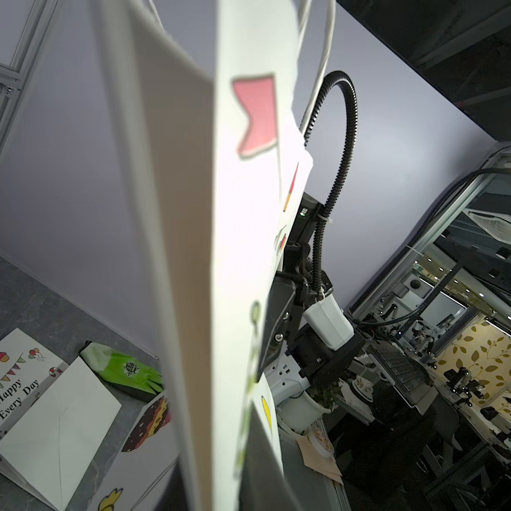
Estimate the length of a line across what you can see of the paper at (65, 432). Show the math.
Physical size ≈ 14.0 cm
Edges: (33, 403), (93, 457)
Apparent size = √((93 - 33)² + (457 - 403)²) = 81 px
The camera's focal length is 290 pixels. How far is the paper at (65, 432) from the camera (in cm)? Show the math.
Distance = focal length × physical size / apparent size = 290 × 14.0 / 81 = 50.1 cm
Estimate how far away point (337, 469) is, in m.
0.903
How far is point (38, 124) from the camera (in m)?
0.711
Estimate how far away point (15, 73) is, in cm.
65.6
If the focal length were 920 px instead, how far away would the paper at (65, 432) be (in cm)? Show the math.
Distance = focal length × physical size / apparent size = 920 × 14.0 / 81 = 159.0 cm
